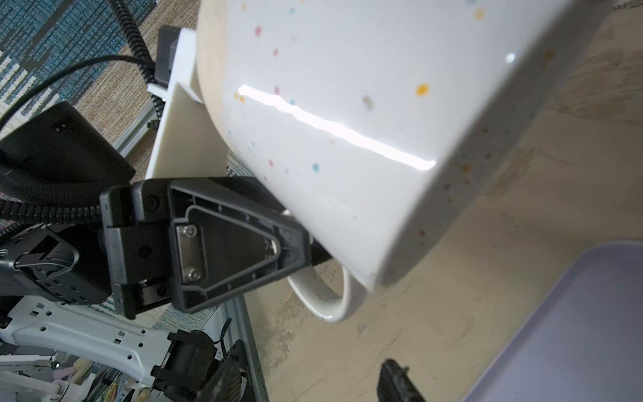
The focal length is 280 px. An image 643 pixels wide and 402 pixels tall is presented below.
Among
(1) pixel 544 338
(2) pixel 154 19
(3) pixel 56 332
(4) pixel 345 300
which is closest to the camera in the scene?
(4) pixel 345 300

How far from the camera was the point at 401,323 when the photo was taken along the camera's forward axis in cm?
34.7

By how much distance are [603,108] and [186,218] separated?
0.45 meters

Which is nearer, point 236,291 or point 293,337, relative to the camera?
point 236,291

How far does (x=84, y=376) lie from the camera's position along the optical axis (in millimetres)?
1109

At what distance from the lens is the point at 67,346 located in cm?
34.1

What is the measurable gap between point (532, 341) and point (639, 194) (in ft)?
0.51

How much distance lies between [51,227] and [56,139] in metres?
0.06

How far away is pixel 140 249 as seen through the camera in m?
0.14

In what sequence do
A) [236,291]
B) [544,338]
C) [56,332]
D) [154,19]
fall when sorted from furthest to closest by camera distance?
[154,19] → [56,332] → [544,338] → [236,291]

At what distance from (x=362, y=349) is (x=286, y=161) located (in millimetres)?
350

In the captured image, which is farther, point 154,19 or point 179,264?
point 154,19

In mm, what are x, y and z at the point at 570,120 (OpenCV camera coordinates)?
(298, -89, 359)

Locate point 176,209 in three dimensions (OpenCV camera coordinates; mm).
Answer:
(-74, 4, 141)

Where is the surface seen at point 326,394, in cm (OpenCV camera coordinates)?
(0.6, 23.5, 35.6)

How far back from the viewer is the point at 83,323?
1.169 ft

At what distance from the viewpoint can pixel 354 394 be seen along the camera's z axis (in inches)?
12.96

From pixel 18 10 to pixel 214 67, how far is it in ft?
2.34

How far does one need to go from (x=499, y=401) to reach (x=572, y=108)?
33.2 centimetres

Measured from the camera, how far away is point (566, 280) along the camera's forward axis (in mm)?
254

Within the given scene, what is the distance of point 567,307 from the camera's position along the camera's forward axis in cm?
24.6

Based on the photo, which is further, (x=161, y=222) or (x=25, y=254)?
(x=25, y=254)

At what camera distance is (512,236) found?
319 millimetres
